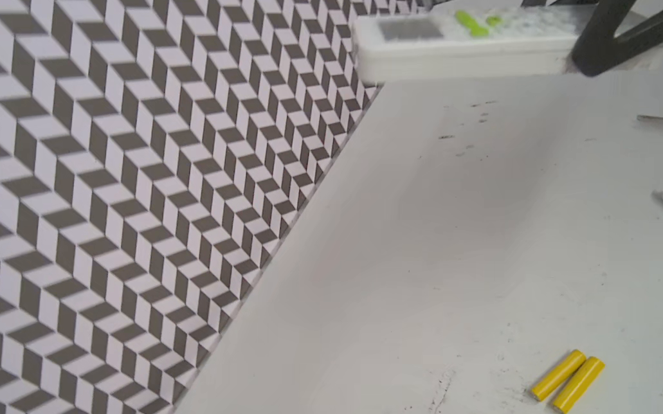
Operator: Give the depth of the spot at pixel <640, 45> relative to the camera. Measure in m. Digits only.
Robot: 0.204
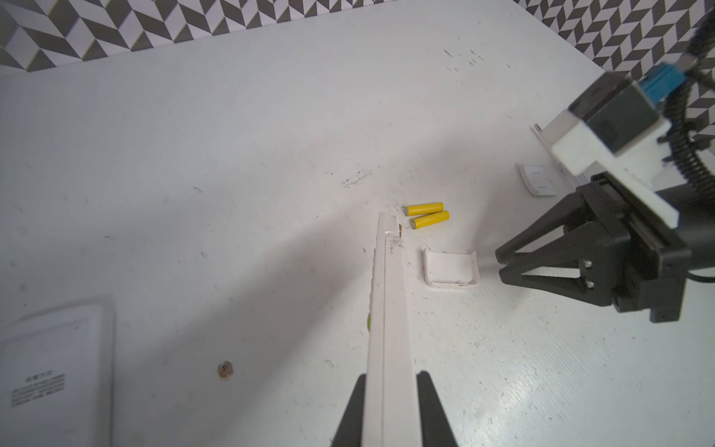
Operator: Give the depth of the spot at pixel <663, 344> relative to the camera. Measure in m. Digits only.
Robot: 0.272
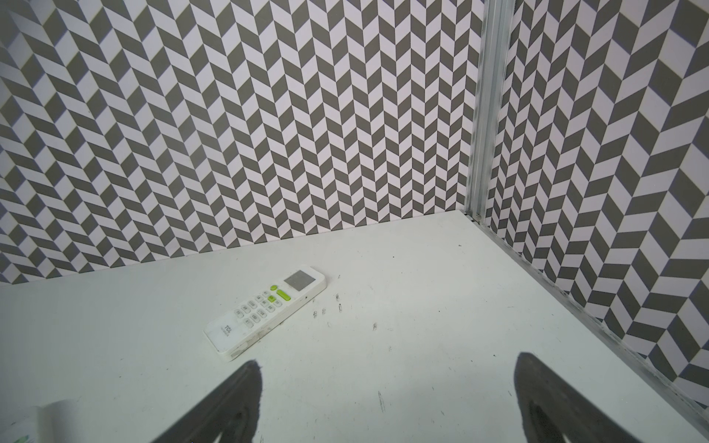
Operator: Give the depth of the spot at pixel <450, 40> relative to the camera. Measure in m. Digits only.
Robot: 0.404
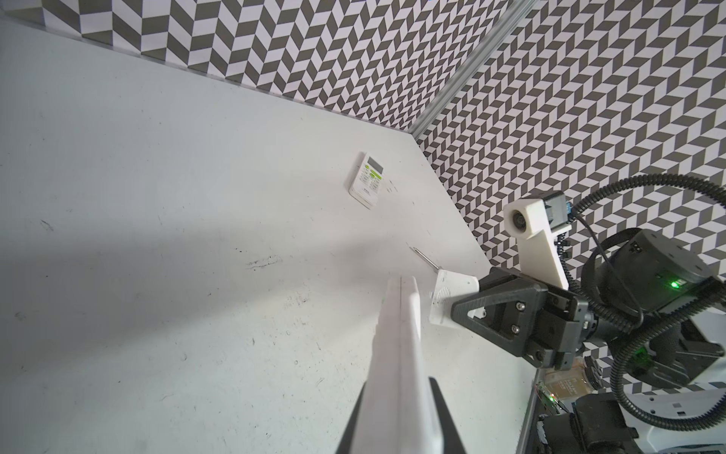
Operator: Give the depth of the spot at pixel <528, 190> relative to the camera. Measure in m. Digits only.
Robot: 0.713
